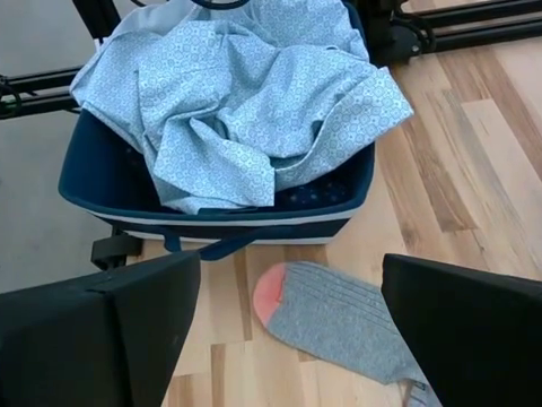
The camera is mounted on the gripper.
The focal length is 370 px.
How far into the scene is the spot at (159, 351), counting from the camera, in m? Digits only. 0.080
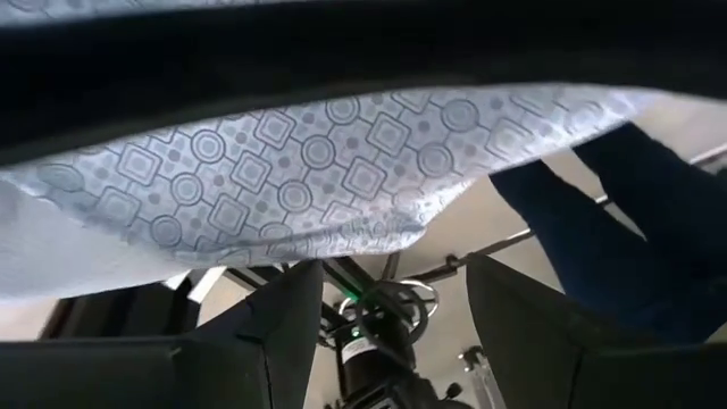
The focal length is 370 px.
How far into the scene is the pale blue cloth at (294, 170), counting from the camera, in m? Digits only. 0.086
